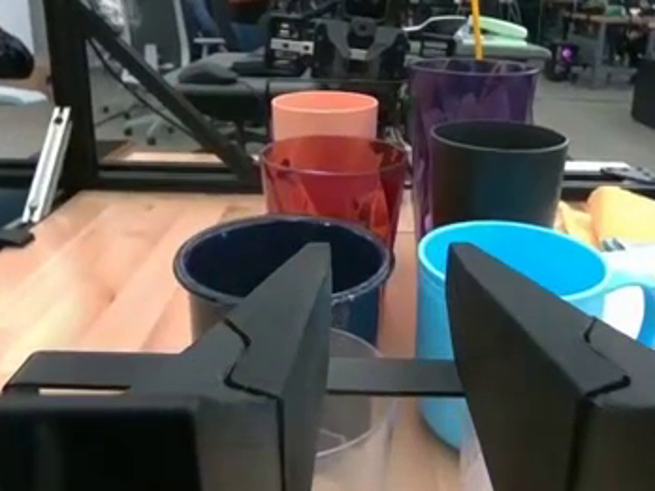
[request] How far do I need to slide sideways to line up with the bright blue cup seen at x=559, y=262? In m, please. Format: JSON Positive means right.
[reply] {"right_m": 0.100}
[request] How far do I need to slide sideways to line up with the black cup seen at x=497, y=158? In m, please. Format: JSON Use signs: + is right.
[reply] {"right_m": 0.072}
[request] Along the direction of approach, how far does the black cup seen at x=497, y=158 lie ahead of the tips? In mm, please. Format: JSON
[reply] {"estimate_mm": 202}
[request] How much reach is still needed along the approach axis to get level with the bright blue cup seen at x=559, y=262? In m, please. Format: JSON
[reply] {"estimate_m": 0.171}
